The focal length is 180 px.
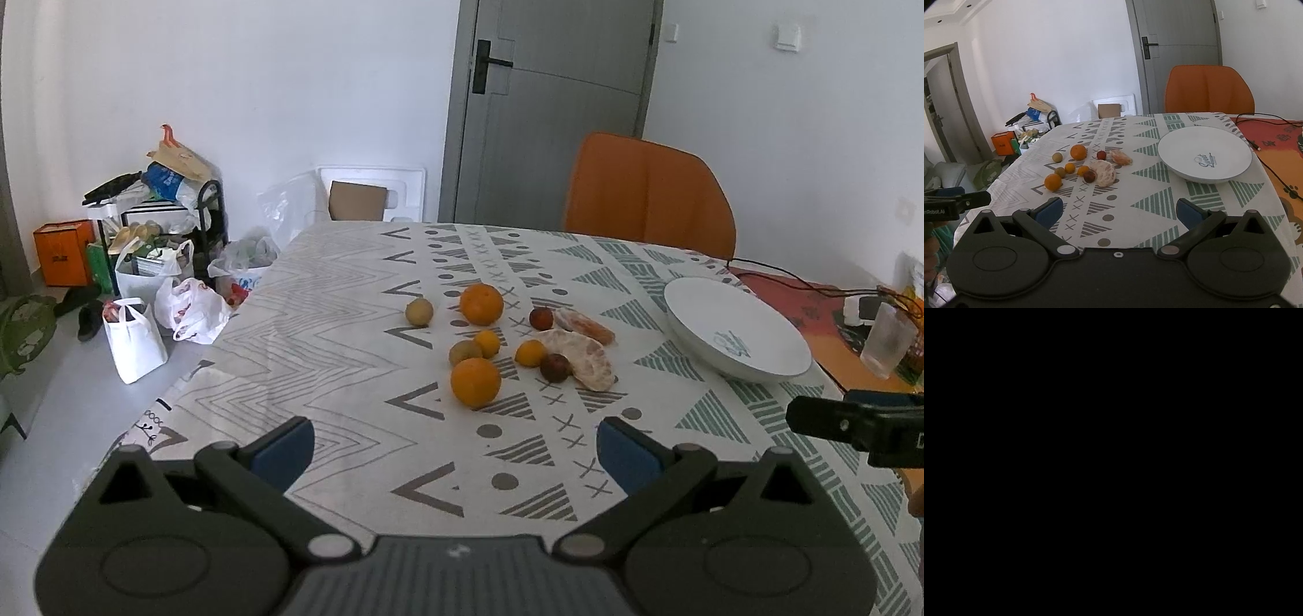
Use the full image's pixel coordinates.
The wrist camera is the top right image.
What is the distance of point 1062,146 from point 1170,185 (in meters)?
0.35

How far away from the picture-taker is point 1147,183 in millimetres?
329

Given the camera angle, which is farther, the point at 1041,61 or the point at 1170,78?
the point at 1041,61

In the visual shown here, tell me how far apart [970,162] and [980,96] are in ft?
3.82

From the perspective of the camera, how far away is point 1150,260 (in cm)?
5.1

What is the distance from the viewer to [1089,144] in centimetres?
49.4

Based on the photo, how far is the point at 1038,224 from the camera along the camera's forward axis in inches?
2.79

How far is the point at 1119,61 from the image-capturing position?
1586mm

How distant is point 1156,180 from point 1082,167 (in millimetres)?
160

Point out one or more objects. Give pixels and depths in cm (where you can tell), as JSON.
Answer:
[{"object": "orange mat", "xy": [1279, 147]}, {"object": "empty white plate", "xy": [1205, 155], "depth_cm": 36.4}, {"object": "black cable", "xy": [1256, 146]}]

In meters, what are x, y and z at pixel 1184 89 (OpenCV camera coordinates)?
(0.312, -0.317, 0.756)

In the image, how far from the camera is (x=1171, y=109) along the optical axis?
75.7cm

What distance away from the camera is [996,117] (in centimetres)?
216.7

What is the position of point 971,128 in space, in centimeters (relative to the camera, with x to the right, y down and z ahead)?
(-235.0, -45.7, 206.6)

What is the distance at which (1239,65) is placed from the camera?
105.9 cm

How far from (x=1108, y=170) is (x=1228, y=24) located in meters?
1.65

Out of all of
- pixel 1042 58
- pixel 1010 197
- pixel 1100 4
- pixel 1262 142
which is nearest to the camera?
pixel 1010 197

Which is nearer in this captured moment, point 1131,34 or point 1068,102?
point 1131,34
